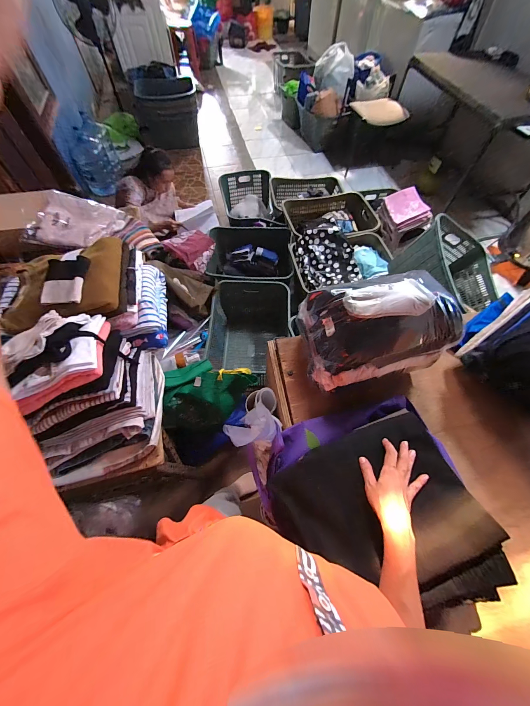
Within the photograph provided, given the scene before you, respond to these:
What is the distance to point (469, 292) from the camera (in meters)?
1.37

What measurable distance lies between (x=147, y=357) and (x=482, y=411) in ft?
3.17

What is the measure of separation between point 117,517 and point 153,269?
0.91 meters

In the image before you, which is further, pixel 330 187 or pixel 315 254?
pixel 330 187

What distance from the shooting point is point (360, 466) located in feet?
1.65

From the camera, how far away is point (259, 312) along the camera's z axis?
63.90 inches

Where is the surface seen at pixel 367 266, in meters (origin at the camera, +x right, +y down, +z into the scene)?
(0.572, -0.487, 1.501)

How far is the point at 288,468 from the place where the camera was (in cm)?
52.8

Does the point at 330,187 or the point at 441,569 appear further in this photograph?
the point at 330,187

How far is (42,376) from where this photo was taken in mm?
599

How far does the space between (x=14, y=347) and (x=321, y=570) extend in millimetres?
745

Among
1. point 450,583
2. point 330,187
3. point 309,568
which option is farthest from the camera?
point 330,187

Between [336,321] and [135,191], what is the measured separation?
1.78 metres

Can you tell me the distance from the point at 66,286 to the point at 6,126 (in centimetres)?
188.7

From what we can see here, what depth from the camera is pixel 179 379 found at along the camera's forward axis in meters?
1.11

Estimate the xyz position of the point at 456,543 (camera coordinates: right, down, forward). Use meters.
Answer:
(0.299, 0.298, 0.419)

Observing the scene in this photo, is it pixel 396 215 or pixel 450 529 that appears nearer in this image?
pixel 450 529

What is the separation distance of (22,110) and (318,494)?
2790 mm

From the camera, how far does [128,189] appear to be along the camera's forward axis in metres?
1.69

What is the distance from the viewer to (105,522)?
93.4cm

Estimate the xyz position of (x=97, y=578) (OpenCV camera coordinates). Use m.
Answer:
(-0.111, 0.149, 0.176)

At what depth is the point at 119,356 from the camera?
737 millimetres

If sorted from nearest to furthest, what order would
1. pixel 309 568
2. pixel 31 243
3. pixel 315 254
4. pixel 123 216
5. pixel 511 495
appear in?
pixel 309 568 → pixel 511 495 → pixel 31 243 → pixel 123 216 → pixel 315 254
